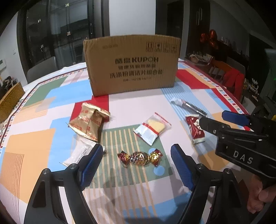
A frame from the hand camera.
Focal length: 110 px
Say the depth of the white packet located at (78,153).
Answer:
130 mm.
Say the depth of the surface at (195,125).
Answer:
175 mm.
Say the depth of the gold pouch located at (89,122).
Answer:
163 mm.
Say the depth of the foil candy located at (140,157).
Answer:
139 mm.
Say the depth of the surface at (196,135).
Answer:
166 mm.
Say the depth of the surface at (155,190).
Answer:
119 mm.
